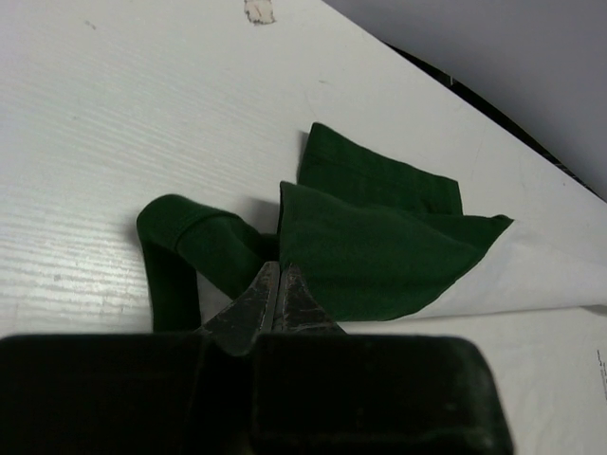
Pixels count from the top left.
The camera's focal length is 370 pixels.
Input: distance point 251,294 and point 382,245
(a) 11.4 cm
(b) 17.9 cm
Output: a
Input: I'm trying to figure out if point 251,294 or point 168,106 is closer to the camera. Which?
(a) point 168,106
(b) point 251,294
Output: b
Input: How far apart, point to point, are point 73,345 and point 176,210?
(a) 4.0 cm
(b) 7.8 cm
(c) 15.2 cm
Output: c
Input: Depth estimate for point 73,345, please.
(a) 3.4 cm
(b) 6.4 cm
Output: a
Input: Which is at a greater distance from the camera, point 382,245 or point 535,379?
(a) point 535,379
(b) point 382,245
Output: a
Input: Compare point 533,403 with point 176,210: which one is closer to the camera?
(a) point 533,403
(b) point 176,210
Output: b
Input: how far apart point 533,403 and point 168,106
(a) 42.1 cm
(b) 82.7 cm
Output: a
